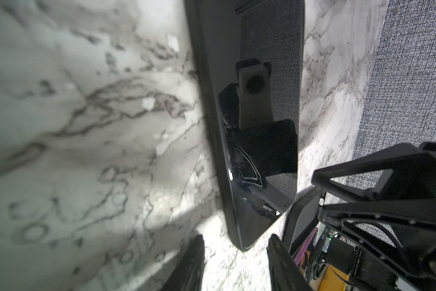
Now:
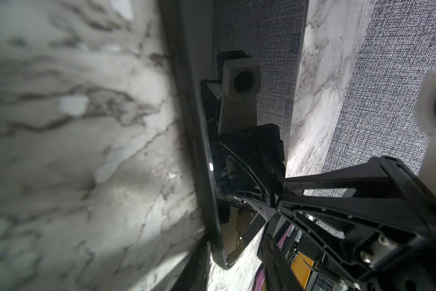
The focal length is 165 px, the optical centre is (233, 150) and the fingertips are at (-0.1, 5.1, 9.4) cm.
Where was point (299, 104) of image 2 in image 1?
[308, 105]
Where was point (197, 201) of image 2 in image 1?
[219, 183]
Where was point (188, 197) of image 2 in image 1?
[213, 178]
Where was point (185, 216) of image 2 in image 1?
[212, 193]
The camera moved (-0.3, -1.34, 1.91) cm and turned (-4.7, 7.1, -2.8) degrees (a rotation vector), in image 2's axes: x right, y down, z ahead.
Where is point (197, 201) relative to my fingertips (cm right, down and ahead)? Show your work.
Match in image 1: (219, 183)
Lens distortion: small
With the camera's turn undone = (219, 183) rotated by (4.7, -7.1, 2.8) degrees = (197, 168)
Disparity in y = 168 - 201 = -33 px
Pixels from centre = 168 - 150 = 18 px
Depth = (focal length * move down - pixels from centre * move ahead) / disparity = (165 * (-1.34) - 18 * 1.91) / (-33) = (-221.1 - 34.38) / (-33) = -255.48 / (-33) = 7.7 cm
Right of the camera: about -1.7 cm
Down from the camera: about 2.2 cm
Offset = (right, down, depth) - fingertips = (-1.7, 2.2, 7.7) - (-0.1, 5.1, 9.4) = (-1.6, -2.9, -1.7) cm
Would closing now pinch that exact spot? no
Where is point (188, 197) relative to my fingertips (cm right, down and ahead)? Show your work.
Match in image 1: (213, 178)
Lens distortion: small
With the camera's turn undone = (213, 178) rotated by (4.7, -7.1, 2.8) degrees = (191, 163)
Disparity in y = 163 - 197 = -34 px
Pixels from centre = 163 - 150 = 13 px
Depth = (focal length * move down - pixels from centre * move ahead) / disparity = (165 * (-1.34) - 13 * 1.91) / (-34) = (-221.1 - 24.83) / (-34) = -245.93 / (-34) = 7.2 cm
Right of the camera = (x - centre x) * depth / focal length = (188 - 233) * 7.2 / 165 = -2.0 cm
Down from the camera = (y - centre y) * depth / focal length = (197 - 150) * 7.2 / 165 = 2.1 cm
Offset = (right, down, depth) - fingertips = (-2.0, 2.1, 7.2) - (-0.1, 5.1, 9.4) = (-1.9, -3.0, -2.2) cm
Would closing now pinch that exact spot? no
